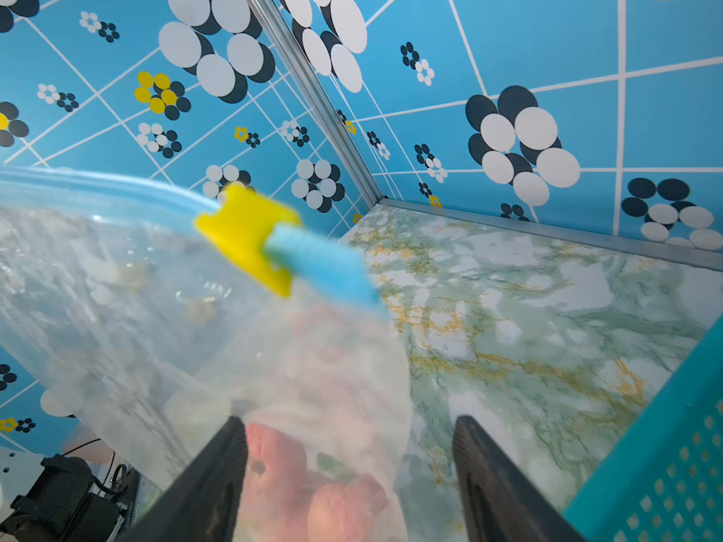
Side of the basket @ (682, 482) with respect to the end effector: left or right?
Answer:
Right.
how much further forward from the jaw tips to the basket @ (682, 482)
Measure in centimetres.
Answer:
3.2 cm.
